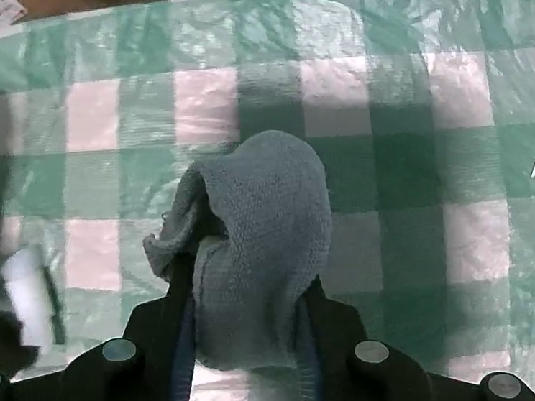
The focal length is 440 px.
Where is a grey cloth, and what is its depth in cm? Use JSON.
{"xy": [253, 209], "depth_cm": 10.2}
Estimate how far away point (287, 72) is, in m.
0.20
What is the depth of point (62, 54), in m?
0.22
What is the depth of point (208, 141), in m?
0.20
